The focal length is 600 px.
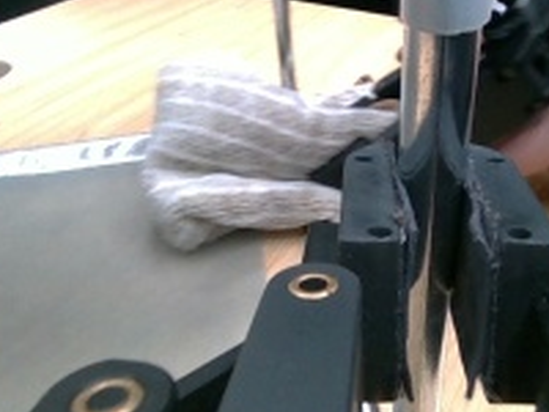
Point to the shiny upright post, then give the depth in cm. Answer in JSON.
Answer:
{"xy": [429, 105], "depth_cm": 8.2}

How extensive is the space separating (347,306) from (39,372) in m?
0.213

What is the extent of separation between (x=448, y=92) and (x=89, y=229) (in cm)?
26.8

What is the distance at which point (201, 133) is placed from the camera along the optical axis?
28.3cm

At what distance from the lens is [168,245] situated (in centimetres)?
30.4

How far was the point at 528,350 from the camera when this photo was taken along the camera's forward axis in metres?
0.077

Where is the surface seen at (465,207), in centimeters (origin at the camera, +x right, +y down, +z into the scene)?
(2.9, 0.0, 8.9)

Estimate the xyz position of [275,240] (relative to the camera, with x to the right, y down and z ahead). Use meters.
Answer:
(0.002, 0.016, 0.297)

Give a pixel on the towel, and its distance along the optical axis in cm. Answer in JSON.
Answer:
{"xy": [237, 166], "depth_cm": 28.8}

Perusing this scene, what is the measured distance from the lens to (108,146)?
38.4 centimetres

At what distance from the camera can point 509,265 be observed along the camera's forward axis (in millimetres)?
73

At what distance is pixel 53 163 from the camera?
1.232ft

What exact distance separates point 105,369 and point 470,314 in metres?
0.049

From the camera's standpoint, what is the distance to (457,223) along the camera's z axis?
9.1cm

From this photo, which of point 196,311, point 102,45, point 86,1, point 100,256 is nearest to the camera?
point 196,311

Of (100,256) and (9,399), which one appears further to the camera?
(100,256)

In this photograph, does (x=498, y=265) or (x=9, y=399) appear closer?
(x=498, y=265)

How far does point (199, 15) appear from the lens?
56.6 centimetres

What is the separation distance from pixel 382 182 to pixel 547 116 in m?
0.173
